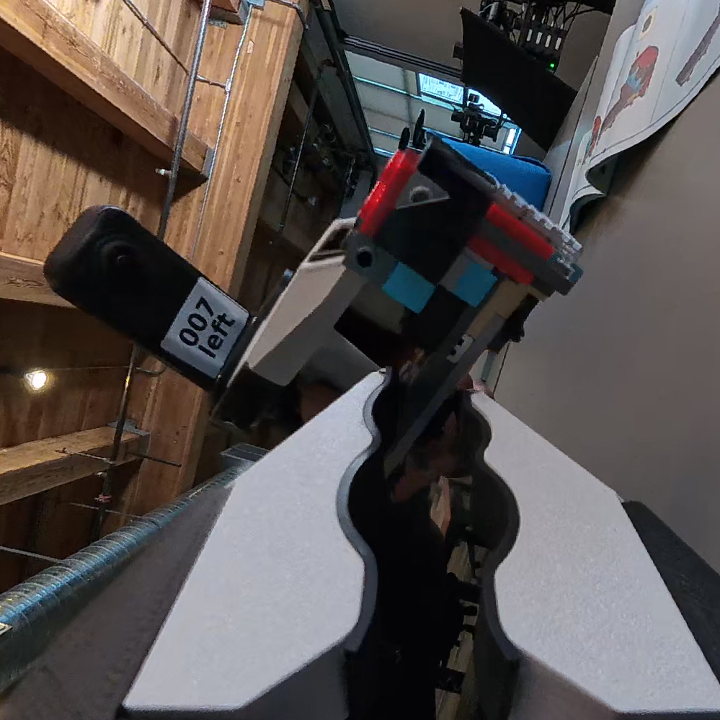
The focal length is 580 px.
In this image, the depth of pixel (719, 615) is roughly 3 in.
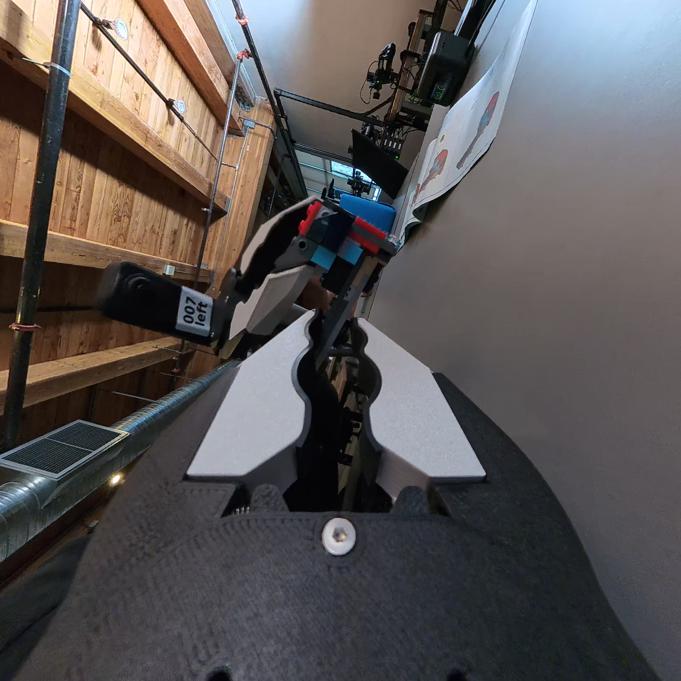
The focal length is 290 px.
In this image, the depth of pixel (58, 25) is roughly 66 in.
